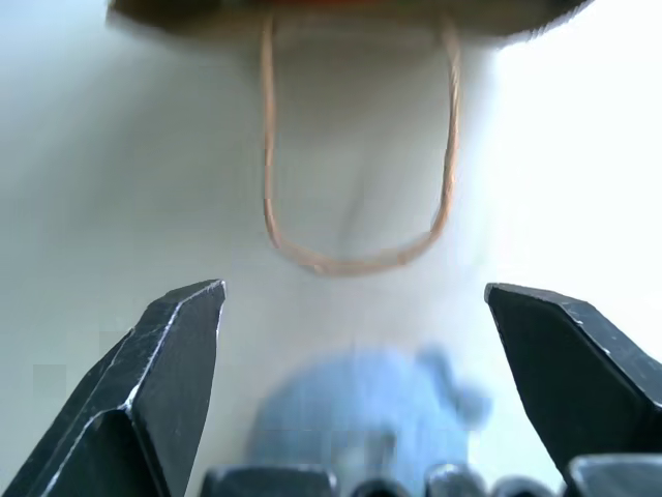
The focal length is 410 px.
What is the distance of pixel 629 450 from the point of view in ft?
0.198

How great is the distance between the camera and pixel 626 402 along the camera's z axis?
0.198 feet

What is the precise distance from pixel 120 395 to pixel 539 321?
0.077 m

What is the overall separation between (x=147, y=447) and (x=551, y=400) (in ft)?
0.237

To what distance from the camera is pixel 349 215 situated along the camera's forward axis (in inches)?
7.66

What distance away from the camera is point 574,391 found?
0.071m

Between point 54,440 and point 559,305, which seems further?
point 559,305

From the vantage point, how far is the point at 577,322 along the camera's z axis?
7.1 cm

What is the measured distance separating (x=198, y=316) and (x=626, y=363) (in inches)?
2.98

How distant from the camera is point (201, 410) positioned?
8.0 centimetres

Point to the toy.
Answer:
(362, 409)

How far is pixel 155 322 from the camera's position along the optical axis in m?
0.072

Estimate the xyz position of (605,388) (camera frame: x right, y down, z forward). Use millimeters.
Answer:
(45, 22, 64)

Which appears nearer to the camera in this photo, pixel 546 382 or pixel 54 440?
pixel 54 440

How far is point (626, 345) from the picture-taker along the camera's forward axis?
0.066 meters

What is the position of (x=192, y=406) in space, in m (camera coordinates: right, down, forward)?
(-0.025, 0.029, 0.076)

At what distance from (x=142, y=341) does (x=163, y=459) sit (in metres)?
0.019
